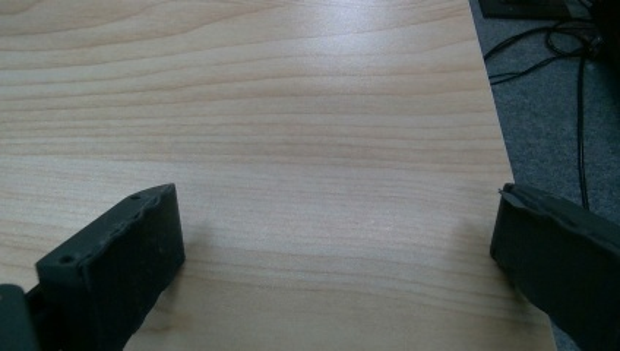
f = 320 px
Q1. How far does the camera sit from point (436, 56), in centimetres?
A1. 13.1 cm.

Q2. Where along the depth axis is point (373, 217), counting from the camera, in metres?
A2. 0.100 m.

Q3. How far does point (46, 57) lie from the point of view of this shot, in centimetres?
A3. 13.3 cm.

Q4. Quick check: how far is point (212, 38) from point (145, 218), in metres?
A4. 0.097 m.

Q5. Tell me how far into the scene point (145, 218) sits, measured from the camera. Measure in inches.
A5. 2.7 in.

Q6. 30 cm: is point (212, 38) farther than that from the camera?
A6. No.

